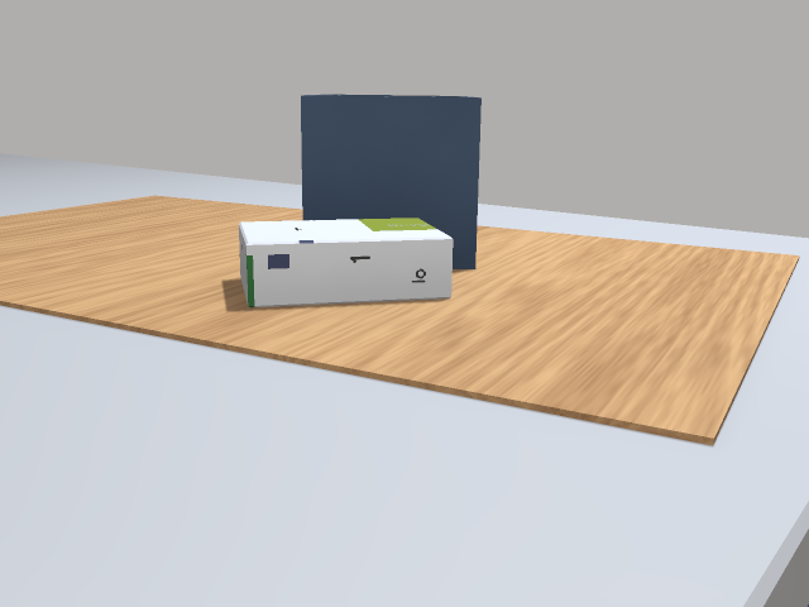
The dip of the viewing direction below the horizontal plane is 14°.
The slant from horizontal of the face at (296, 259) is 90°.
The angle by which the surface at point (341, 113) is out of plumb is 0°.
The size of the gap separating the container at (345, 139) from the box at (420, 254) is 6 millimetres.
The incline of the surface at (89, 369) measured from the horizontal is 0°.
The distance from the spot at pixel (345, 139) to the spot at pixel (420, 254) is 79 millimetres.
